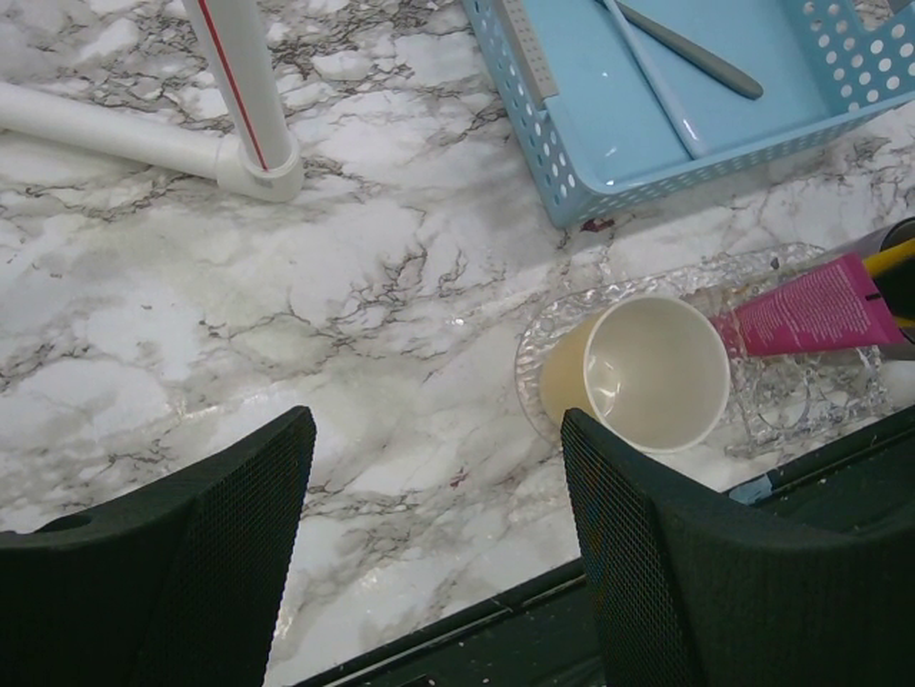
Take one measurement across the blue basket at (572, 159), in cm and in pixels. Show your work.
Physical size: about 24.2 cm
Edge pixels: (509, 114), (878, 114)
Size in pixels = 878 - 509 = 369 px
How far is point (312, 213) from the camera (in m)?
0.364
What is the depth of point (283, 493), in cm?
12.5
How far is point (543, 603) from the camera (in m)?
0.358
